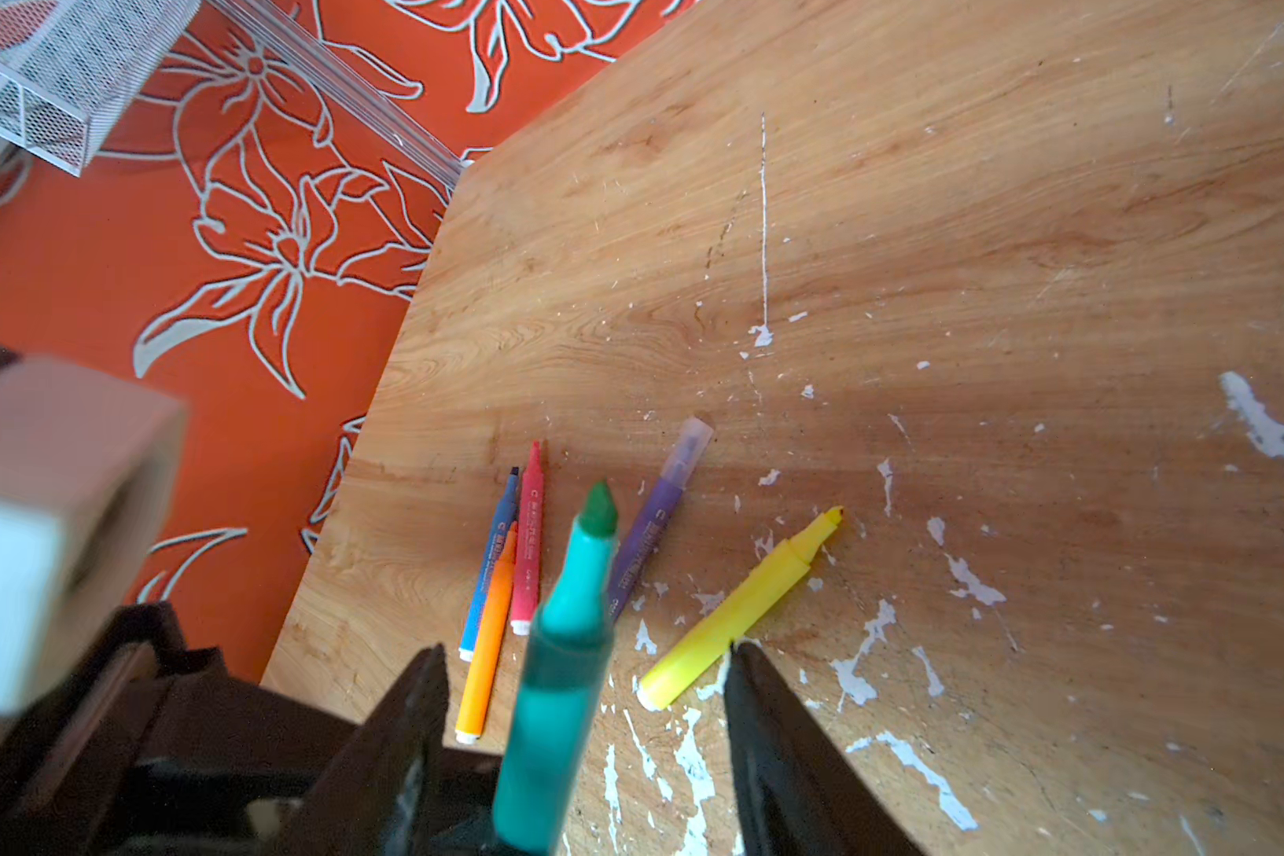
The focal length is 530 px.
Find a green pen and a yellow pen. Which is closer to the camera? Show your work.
Green pen: pixel (566, 664), depth ≈ 9.1 cm
Yellow pen: pixel (775, 575), depth ≈ 22.6 cm
Depths: 9.1 < 22.6
Answer: green pen
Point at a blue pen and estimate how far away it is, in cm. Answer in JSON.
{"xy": [508, 497], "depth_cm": 38.8}
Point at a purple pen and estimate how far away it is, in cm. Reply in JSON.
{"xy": [697, 431], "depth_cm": 28.9}
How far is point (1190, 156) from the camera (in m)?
0.193
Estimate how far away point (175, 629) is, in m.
0.137
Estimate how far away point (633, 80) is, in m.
0.538
